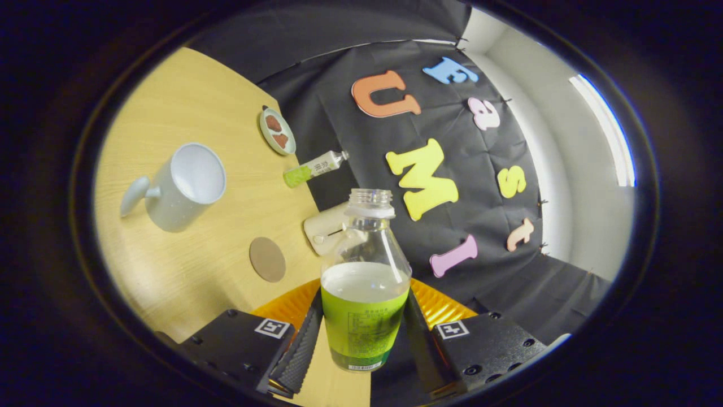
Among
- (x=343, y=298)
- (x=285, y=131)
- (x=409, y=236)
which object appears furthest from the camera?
(x=409, y=236)

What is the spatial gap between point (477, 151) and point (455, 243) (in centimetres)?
57.5

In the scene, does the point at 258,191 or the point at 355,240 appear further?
the point at 258,191

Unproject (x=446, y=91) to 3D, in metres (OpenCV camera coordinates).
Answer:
(0.436, -0.723, 0.722)

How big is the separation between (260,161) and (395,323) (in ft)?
1.77

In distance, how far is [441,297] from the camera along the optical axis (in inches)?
4.06

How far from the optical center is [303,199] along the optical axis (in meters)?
0.65

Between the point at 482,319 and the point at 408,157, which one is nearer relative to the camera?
the point at 482,319

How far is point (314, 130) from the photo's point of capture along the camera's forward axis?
71.0 centimetres

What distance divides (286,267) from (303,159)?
0.54m

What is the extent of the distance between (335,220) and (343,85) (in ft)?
2.39

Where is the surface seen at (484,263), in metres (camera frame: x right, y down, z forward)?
(0.713, 0.393, 0.882)

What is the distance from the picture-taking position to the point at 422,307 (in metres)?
0.10

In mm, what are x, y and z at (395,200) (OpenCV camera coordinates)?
(128, -32, 802)

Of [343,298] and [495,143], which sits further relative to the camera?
[495,143]

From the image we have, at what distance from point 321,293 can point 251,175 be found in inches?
16.28

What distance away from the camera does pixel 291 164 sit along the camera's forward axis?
65.5 cm

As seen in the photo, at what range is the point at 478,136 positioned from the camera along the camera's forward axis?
30.84 inches

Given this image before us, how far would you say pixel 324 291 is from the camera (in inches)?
4.20

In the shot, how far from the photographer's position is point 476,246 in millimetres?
872

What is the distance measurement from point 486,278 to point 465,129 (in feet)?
3.38

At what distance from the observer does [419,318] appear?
83 millimetres

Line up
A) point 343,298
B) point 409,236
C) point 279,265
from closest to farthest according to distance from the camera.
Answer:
point 343,298, point 279,265, point 409,236
